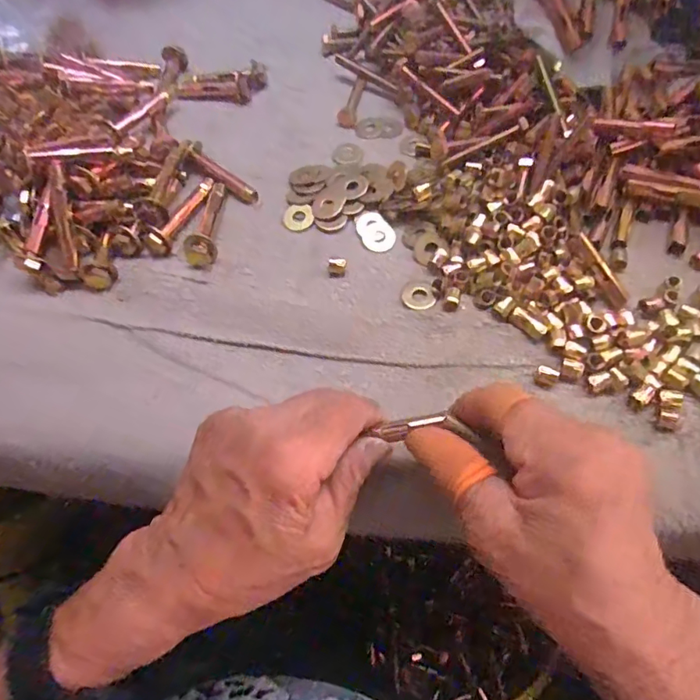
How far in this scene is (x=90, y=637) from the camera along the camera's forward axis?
0.643ft

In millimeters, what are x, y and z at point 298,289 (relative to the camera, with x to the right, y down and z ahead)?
(-32, -37, 308)

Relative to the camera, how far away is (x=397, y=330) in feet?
0.94

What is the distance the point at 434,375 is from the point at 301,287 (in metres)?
0.10

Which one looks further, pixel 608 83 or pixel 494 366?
pixel 608 83

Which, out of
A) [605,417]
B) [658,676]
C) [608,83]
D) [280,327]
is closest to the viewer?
[658,676]

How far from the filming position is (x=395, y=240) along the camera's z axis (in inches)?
12.62

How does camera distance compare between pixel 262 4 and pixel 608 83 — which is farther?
pixel 262 4

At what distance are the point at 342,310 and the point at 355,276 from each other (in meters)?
0.03

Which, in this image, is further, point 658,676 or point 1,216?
point 1,216

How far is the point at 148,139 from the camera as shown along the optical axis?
34.8 centimetres

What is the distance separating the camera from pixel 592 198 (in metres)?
0.31

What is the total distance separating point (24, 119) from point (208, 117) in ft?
0.39

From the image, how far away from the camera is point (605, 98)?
0.34m

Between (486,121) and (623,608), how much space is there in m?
0.30

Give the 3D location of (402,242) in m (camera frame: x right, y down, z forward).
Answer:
(0.033, -0.068, 0.319)

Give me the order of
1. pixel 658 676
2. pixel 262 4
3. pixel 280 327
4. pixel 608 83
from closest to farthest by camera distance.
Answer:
1. pixel 658 676
2. pixel 280 327
3. pixel 608 83
4. pixel 262 4

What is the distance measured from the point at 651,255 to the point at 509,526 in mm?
207

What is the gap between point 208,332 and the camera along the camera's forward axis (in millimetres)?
286

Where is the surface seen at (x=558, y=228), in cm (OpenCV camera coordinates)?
(12.3, -7.2, 29.9)

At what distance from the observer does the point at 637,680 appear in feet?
0.56

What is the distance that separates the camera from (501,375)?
27.3 centimetres

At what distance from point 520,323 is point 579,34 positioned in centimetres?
23.6
